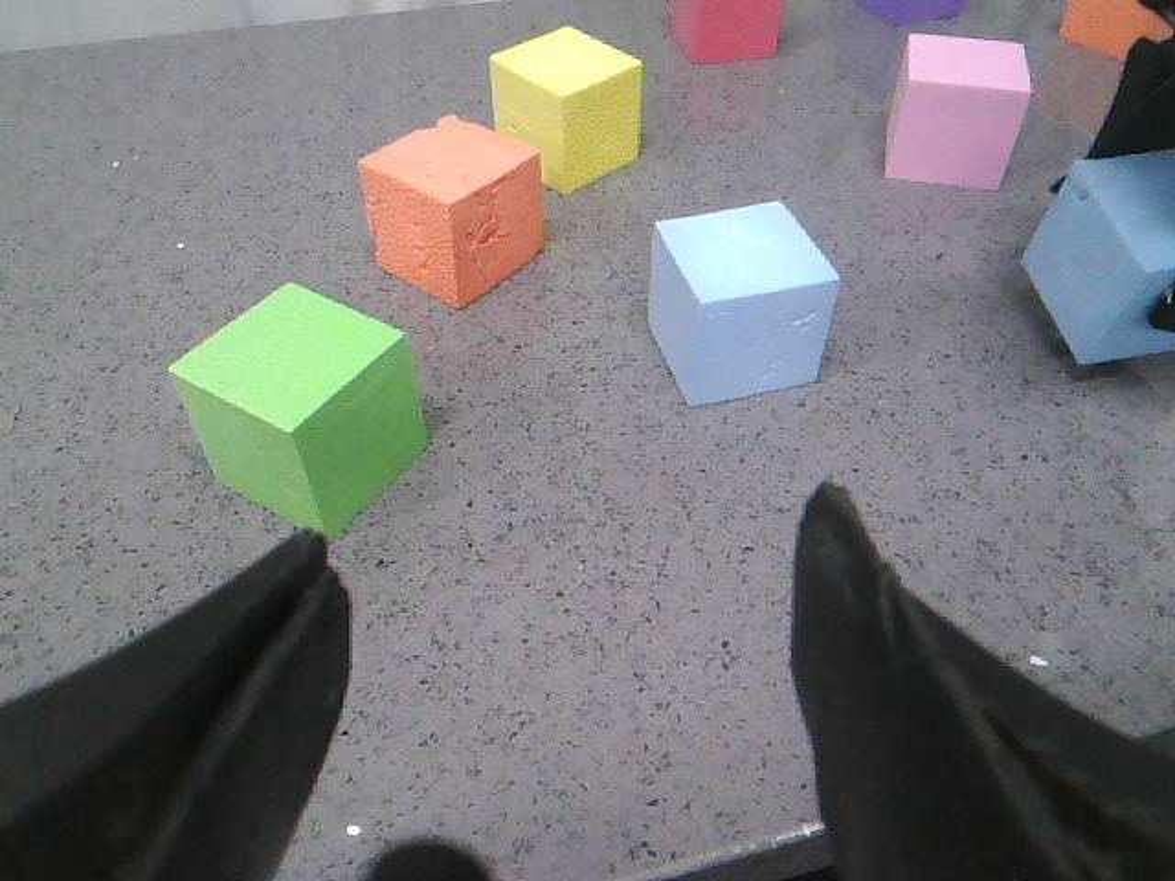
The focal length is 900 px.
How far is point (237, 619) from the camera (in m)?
0.086
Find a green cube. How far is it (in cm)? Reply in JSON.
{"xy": [300, 393], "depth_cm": 30.9}
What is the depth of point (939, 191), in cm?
50.7
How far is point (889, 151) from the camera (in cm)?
51.0
